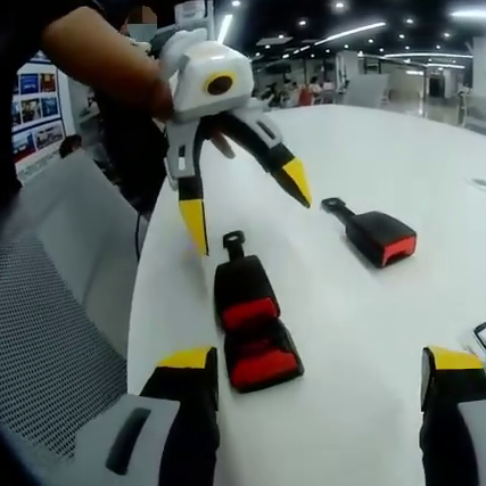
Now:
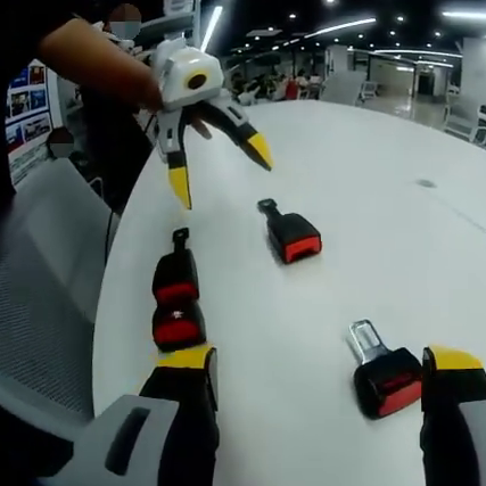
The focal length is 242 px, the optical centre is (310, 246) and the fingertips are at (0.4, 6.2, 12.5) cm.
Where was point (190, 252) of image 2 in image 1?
[256, 259]
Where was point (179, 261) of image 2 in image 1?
[243, 272]
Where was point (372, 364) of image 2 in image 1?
out of view
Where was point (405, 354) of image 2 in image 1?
out of view
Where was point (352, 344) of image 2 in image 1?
[475, 349]
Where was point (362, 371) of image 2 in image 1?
out of view
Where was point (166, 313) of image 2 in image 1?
[246, 341]
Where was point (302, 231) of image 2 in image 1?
[397, 231]
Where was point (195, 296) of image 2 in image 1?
[276, 315]
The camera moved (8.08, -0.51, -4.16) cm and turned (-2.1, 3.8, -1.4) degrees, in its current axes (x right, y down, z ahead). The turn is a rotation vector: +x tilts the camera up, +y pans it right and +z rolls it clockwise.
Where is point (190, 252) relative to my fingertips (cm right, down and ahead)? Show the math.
In image 1: (256, 259)
Lens distortion: too large to triangulate
Estimated depth ≈ 28.1 cm
Right of the camera ≈ -15.3 cm
Down from the camera ≈ 0.7 cm
Offset = (right, down, depth) - fingertips = (-15.3, 0.7, 28.1) - (0.4, 6.2, 12.5) = (-15.7, -5.5, 15.6) cm
Would the fingertips close on that exact spot? no
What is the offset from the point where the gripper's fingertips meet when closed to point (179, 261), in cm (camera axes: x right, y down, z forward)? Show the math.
In image 1: (243, 272)
Lens distortion: too large to triangulate
Estimated depth ≈ 25.1 cm
Right of the camera ≈ -15.3 cm
Down from the camera ≈ 1.7 cm
Offset = (right, down, depth) - fingertips = (-15.3, 1.7, 25.1) - (0.4, 6.2, 12.5) = (-15.7, -4.5, 12.6) cm
Would the fingertips close on that exact spot? no
